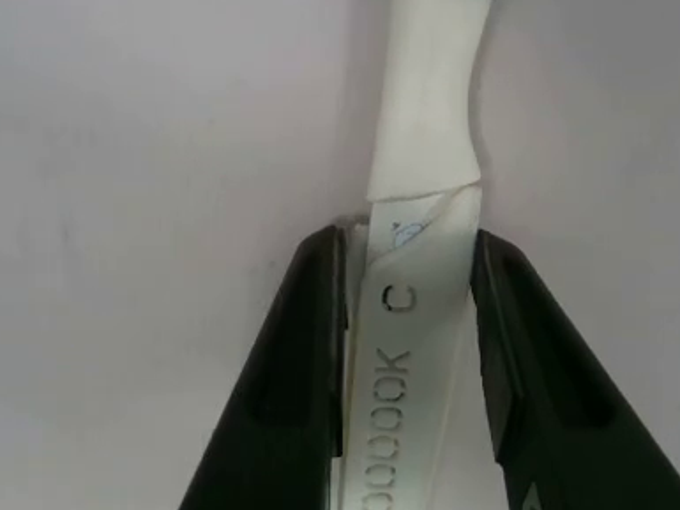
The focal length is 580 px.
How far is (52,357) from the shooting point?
0.140 m

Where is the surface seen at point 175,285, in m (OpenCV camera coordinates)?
(-0.037, 0.007, 0.133)

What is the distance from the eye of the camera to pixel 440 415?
133mm

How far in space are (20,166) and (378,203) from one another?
0.077 meters

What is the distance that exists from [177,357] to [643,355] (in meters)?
0.114

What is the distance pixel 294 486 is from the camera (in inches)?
2.69

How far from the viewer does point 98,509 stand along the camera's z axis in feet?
0.499

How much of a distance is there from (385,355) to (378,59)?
0.064m

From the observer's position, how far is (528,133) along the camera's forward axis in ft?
0.426

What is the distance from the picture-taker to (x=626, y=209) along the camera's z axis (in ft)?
0.438

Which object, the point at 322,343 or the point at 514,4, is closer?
the point at 322,343

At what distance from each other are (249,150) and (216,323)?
41 millimetres

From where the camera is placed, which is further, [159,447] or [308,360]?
[159,447]

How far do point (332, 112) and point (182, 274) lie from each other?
4.9cm

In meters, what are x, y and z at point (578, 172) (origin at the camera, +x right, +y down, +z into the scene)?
(0.055, -0.019, 0.132)

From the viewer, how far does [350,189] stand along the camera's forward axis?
12.9cm

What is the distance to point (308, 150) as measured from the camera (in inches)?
5.02

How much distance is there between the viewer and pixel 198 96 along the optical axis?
0.412 ft

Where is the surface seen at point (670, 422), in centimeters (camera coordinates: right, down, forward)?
(8.6, 4.4, 14.6)

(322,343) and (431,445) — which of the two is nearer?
(322,343)

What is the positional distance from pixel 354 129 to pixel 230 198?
31mm
